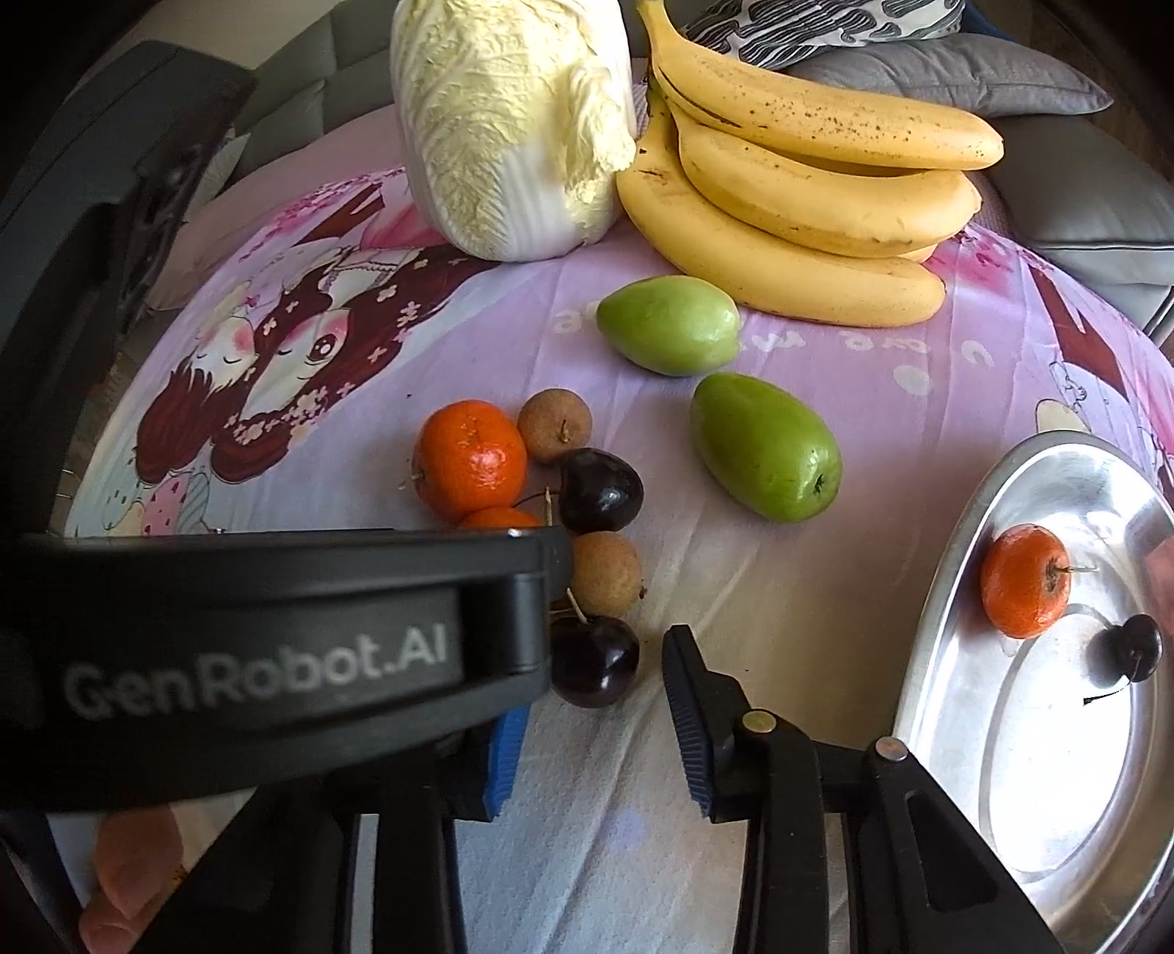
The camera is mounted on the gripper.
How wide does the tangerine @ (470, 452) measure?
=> I'd put it at 3.6 centimeters.
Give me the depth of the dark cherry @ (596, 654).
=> Depth: 11.2 centimeters.
